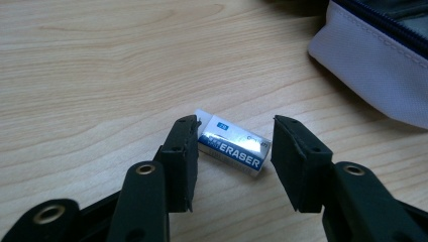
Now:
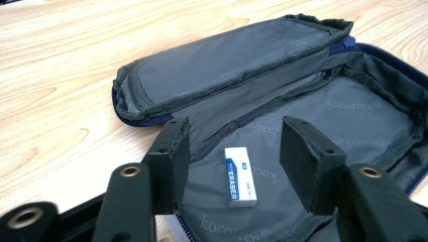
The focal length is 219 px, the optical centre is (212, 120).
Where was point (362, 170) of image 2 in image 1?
on the gripper
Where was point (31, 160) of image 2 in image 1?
[169, 18]
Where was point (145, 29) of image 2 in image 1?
out of view
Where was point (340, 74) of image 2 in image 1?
out of view
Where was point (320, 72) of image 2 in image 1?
out of view
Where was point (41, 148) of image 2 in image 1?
[177, 11]
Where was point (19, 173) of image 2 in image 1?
[159, 25]
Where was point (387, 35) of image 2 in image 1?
out of view
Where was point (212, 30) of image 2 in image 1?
out of view
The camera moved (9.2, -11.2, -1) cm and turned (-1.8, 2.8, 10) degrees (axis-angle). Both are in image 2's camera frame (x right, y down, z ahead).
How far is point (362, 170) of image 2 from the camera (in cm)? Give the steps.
Same point in image 1: it moves with the camera, so can't triangulate
Depth by eye ≈ 6.6 cm
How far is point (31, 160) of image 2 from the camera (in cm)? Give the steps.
Same point in image 1: (169, 18)
Lens distortion: small
Without the rotation = (169, 18) rotated by (1.8, -2.8, -10) degrees = (139, 18)
Shift in y = 18 - 160 = -142 px
Pixels from centre = 18 - 120 = -102 px
Depth = (focal length · move down - pixels from centre · move ahead) / shift = (219 · (-11.2) - (-102) · (-1)) / (-142) = (-2452.8 - 102) / (-142) = -2554.8 / (-142) = 18.0 cm
